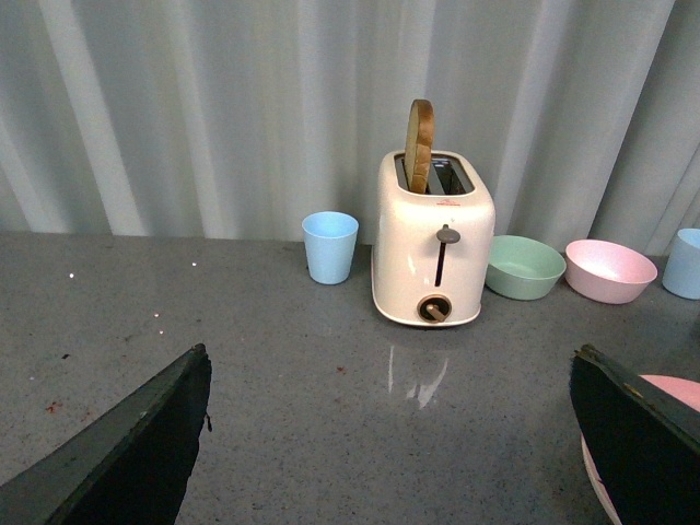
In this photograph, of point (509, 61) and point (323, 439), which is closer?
point (323, 439)

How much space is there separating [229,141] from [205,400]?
621mm

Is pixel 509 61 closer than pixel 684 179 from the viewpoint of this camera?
Yes

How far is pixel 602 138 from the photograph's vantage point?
23.96 inches

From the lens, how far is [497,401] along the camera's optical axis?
45.6 cm

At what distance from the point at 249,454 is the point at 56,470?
0.361m

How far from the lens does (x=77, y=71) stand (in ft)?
1.907

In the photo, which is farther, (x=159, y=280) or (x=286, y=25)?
(x=159, y=280)

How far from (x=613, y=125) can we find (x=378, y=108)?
324mm

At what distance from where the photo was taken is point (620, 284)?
23.19 inches

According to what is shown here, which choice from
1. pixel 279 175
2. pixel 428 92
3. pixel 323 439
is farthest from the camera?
pixel 279 175

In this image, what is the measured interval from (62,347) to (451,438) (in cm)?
44.3

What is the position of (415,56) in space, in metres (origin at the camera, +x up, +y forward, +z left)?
(0.284, 0.581, -0.088)

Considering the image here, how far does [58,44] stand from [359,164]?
434 millimetres

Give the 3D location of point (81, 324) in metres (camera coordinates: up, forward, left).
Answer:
(-0.068, 0.536, 0.331)

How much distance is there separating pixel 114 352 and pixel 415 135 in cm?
43.5

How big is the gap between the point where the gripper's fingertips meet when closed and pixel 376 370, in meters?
0.397

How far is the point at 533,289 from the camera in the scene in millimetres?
599

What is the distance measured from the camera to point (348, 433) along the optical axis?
41.5 centimetres

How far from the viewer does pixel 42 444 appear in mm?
393

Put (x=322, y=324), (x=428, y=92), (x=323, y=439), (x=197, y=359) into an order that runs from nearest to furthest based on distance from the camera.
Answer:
(x=197, y=359) → (x=323, y=439) → (x=322, y=324) → (x=428, y=92)

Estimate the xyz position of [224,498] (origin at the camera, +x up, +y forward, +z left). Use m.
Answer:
(-0.189, 0.357, 0.103)

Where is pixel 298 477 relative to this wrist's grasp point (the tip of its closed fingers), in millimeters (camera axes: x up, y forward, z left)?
(-159, 273, 53)

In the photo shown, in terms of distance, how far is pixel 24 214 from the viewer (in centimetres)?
71.6

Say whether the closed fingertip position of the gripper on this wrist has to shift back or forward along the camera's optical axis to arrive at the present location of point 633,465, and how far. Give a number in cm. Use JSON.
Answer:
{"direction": "back", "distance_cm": 2.2}

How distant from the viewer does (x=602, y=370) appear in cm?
8.8

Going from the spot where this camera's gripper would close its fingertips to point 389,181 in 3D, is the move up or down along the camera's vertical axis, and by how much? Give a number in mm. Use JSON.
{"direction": "up", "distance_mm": 127}
